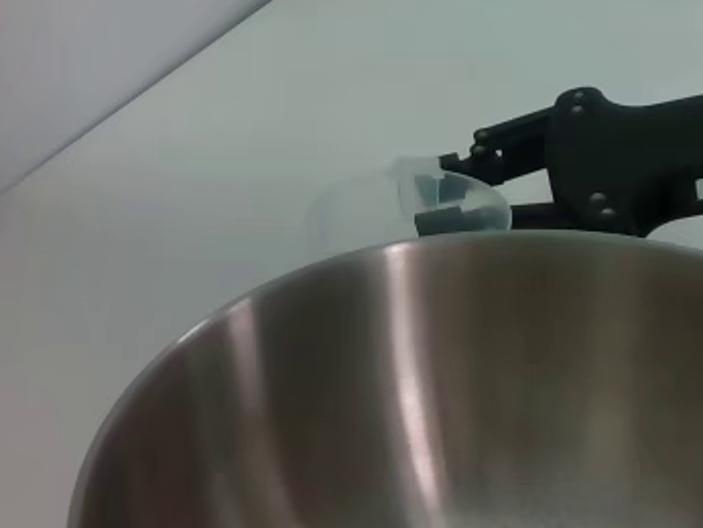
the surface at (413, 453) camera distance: 393 millimetres
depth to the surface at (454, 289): 395 millimetres
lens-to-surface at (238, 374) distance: 356 millimetres
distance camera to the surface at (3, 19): 577 millimetres
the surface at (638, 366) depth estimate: 388 millimetres
